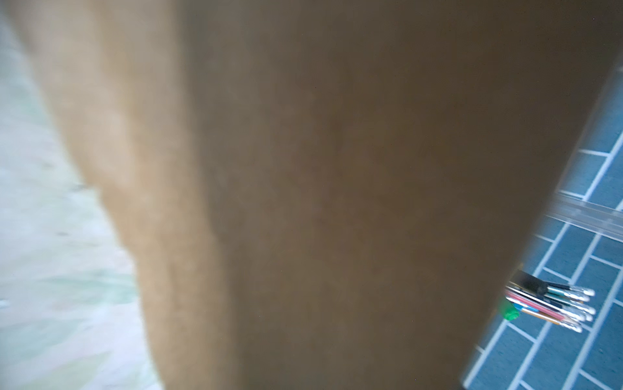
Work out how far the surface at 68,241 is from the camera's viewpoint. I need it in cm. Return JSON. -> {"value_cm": 10.1}
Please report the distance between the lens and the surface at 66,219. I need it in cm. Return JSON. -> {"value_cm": 9.8}
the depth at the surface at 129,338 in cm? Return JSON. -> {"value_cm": 13.4}
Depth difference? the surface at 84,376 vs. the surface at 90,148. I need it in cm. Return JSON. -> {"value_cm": 3.4}
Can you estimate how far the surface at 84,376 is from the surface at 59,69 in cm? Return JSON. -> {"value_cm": 15.3}
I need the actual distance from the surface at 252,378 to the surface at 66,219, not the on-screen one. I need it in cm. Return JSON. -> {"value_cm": 13.8}
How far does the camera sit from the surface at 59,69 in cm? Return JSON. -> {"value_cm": 7.9}
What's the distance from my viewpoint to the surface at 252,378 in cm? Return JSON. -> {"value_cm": 15.3}
